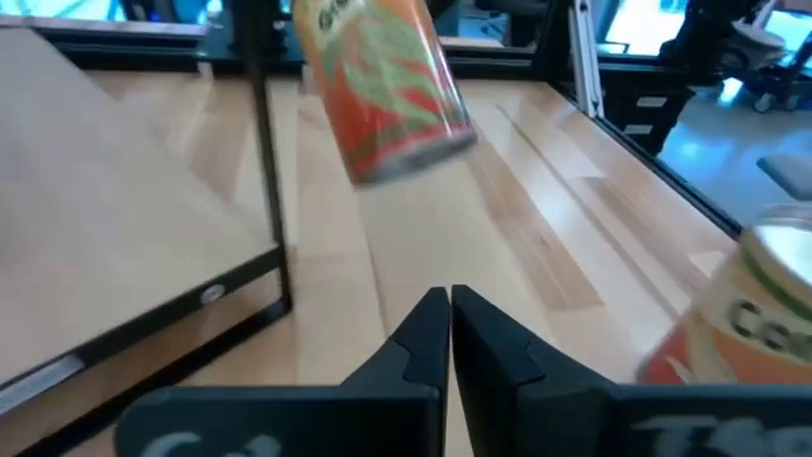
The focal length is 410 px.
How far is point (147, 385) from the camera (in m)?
0.177
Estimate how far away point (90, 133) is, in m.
0.244
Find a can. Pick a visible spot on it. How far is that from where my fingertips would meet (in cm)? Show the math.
Where the fingertips would meet: at (448, 304), depth ≈ 11.0 cm
Can: at (368, 38), depth ≈ 17.9 cm
Forward = object depth − fingertip depth = 17.9 − 11.0 = 6.9 cm
Right of the fingertips ≈ -2.8 cm
Down from the fingertips ≈ -10.4 cm
Total distance = √(forward² + right² + down²) = √(6.9² + (-2.8)² + (-10.4)²) = 12.8 cm
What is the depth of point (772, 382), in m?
0.140
